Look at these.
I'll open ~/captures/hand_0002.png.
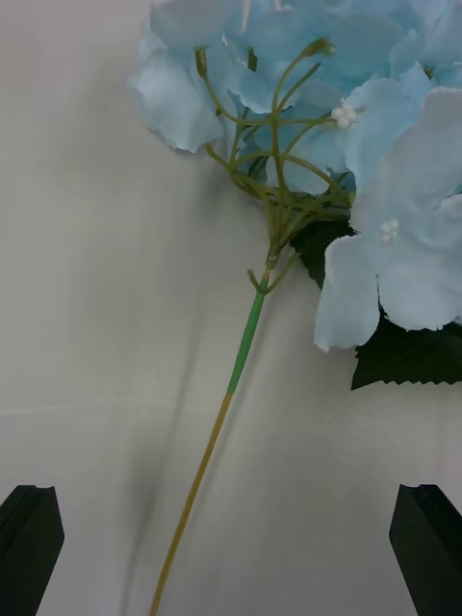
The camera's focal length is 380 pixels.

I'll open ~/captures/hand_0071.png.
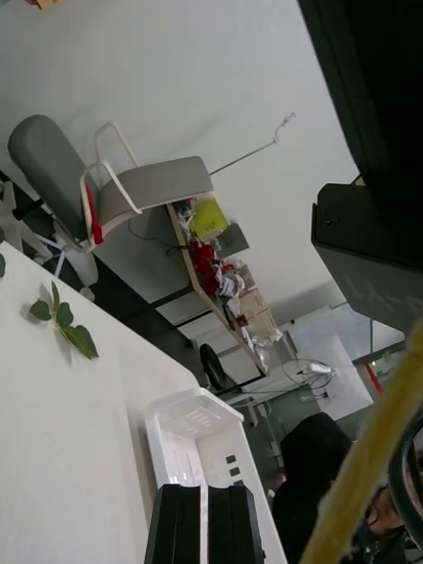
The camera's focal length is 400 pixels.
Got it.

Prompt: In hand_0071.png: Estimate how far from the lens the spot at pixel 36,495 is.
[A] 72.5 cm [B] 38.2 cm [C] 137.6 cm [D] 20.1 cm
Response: B

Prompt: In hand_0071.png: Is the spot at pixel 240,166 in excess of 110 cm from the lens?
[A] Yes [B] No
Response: A

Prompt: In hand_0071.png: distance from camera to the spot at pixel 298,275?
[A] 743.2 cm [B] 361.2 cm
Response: B

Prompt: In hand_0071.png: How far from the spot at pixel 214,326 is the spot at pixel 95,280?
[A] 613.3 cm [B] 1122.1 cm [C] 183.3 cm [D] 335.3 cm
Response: C

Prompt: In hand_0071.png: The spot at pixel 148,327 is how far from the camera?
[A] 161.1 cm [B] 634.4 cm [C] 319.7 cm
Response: C

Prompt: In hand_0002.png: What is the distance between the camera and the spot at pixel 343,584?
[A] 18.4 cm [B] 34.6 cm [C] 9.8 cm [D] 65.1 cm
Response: A

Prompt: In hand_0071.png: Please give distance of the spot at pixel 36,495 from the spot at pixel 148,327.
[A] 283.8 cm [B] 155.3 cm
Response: A

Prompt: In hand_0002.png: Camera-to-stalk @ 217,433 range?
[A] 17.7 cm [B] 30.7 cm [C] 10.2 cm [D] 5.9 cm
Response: A

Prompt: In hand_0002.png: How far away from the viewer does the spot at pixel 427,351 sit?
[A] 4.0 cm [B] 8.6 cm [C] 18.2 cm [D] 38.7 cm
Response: C

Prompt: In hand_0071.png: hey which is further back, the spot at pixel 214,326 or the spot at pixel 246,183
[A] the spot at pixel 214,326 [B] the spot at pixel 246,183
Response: A

